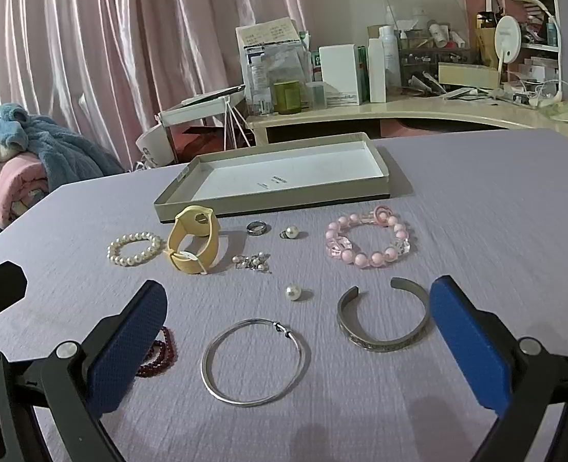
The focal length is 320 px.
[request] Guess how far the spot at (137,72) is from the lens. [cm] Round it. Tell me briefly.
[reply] The spot at (137,72) sits 102cm from the camera.
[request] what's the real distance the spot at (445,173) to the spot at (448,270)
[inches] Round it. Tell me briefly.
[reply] The straight-line distance between the spot at (445,173) and the spot at (448,270) is 8in.
